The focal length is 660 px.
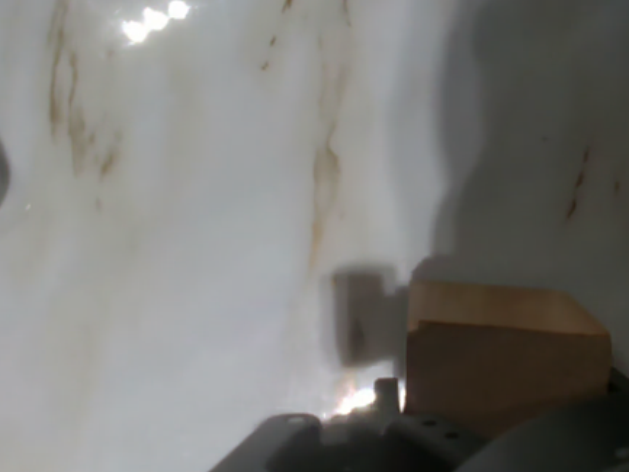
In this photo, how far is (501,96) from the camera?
0.249m

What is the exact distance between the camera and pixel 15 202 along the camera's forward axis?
0.902ft

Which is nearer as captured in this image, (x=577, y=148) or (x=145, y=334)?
(x=577, y=148)

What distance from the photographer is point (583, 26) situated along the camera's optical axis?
0.245 metres

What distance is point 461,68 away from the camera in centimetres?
25.1

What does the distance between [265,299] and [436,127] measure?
95mm

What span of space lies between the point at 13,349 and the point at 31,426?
3.1cm

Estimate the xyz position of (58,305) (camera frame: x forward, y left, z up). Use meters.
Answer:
(0.272, 0.100, -0.027)

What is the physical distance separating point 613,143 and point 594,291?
57 millimetres

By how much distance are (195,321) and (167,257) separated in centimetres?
2.7

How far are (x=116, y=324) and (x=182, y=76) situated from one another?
10.1cm

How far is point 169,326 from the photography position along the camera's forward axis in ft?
0.872

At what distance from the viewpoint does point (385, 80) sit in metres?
0.255

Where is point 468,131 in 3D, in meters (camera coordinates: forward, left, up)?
(0.251, -0.060, 0.041)

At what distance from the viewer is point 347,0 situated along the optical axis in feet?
0.845

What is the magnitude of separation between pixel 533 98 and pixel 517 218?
0.047m

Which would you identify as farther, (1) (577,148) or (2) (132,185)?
(2) (132,185)

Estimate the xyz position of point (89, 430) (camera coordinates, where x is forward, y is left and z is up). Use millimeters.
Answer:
(270, 88, -76)

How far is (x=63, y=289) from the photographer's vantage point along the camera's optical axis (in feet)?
0.891

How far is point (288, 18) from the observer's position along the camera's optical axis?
261 millimetres

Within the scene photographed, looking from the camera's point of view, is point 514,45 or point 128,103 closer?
point 514,45
